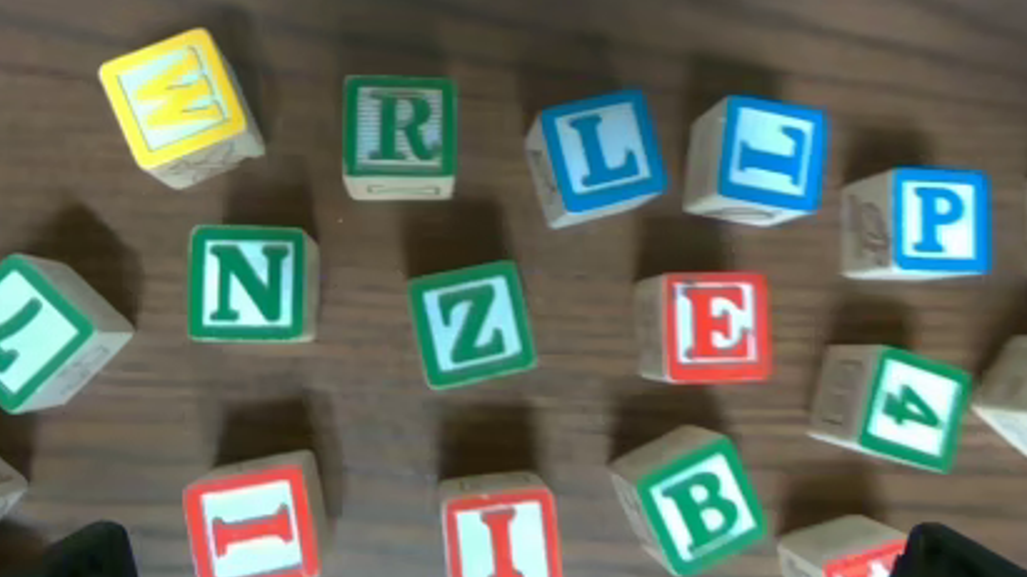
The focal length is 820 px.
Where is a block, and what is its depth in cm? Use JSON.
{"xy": [33, 333], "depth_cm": 20.4}
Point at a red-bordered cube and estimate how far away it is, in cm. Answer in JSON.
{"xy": [705, 338], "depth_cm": 22.5}
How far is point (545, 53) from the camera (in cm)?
25.7
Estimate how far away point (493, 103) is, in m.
0.25
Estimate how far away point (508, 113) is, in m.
0.25
